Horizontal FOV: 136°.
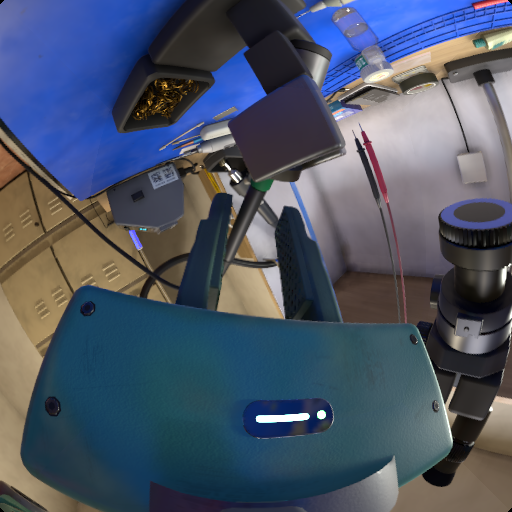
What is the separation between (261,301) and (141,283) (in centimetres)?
96.4

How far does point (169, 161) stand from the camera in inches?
12.26

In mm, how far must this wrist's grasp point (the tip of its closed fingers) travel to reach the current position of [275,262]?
424

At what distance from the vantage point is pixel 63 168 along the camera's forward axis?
5.56 inches

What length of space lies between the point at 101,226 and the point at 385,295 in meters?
1.388

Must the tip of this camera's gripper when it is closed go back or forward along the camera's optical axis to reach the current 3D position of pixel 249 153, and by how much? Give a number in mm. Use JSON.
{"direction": "back", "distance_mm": 62}

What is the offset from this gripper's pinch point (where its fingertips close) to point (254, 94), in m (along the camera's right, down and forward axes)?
(-0.001, -0.159, 0.067)

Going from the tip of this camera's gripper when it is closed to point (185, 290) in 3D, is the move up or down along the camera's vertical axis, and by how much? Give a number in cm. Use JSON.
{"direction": "down", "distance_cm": 4.5}

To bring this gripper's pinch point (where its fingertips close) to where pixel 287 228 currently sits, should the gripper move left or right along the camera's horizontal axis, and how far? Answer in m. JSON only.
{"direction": "right", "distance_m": 0.018}

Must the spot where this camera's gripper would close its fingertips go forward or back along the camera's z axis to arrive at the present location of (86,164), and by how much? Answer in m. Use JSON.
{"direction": "forward", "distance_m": 0.026}

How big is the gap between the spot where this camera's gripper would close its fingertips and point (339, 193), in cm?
62.2

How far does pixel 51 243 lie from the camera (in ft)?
2.822

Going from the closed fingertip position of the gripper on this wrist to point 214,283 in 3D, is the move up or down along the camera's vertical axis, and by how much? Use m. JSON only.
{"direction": "down", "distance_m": 0.044}

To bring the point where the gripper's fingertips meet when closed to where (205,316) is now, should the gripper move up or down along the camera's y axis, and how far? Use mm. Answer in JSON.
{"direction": "down", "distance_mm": 48}

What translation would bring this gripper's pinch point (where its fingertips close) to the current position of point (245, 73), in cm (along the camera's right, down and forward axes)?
(-0.9, -13.9, 1.2)

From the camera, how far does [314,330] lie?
0.167 feet

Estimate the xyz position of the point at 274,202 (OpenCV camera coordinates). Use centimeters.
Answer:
(5.5, -15.9, 62.7)

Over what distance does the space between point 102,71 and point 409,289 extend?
2.455 ft

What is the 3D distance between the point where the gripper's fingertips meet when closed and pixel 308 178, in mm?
630

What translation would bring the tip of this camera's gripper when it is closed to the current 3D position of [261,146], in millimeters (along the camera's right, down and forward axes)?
(3, -8, -66)
